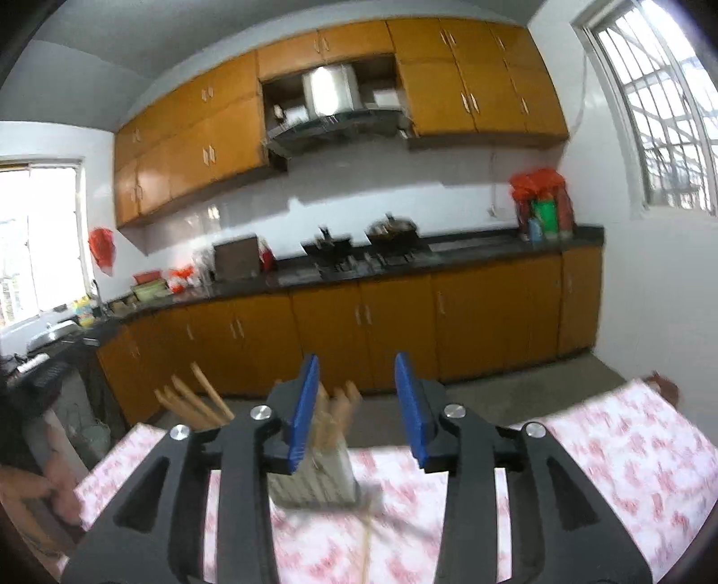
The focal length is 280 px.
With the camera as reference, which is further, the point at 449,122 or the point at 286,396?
the point at 449,122

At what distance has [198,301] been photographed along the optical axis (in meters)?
1.54

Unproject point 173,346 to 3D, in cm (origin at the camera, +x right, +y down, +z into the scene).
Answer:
(-132.8, 38.6, 165.4)

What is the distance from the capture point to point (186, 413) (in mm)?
220

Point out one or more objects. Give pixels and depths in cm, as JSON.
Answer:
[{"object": "chopstick holder", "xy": [314, 479], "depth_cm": 28.9}]

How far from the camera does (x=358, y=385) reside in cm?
156.5

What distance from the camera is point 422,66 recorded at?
1253 mm

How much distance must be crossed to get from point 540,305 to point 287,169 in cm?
192.6

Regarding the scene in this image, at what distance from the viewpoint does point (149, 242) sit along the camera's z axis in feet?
6.99

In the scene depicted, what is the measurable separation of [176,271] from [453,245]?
7.450 feet

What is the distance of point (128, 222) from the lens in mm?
1704

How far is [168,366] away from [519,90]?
3175mm

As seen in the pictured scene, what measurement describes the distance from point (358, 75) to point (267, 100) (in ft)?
2.18

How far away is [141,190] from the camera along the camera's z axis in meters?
1.61

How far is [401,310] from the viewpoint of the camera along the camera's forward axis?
1.43 metres

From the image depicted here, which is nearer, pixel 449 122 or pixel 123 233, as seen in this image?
pixel 449 122

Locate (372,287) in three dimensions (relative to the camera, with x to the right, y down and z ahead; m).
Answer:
(0.077, -0.031, 1.415)

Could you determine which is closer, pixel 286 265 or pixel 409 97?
pixel 409 97
